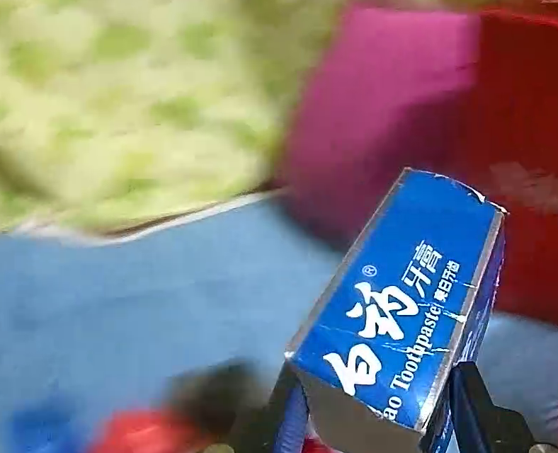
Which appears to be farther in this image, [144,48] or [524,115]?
[144,48]

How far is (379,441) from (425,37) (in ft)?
1.754

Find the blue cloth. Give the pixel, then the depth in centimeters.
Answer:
(93, 315), 54.6 centimeters

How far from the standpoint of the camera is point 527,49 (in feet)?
0.939

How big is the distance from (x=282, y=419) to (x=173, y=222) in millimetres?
714

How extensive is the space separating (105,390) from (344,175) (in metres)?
0.386

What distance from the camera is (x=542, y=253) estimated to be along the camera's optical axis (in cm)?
36.2

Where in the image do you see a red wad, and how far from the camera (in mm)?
(136, 442), 317 mm

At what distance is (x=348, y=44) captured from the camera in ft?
2.055

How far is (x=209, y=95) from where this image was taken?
921 millimetres

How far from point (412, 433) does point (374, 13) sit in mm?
682

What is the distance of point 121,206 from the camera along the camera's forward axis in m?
0.812

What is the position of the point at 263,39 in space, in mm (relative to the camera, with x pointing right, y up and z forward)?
(-49, 400, 878)

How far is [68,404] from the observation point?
41.6cm

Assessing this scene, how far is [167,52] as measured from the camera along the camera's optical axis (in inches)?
35.36

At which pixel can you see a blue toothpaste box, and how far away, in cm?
[398,315], 11.7 cm

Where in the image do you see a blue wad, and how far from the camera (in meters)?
[37, 432], 0.325 meters

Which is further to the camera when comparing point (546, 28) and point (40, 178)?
point (40, 178)

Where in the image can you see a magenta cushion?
(377, 110)

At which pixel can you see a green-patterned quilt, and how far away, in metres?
(129, 25), 0.855 metres

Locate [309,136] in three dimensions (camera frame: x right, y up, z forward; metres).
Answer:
(0.042, 0.132, 0.626)

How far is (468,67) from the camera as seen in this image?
33.6 centimetres
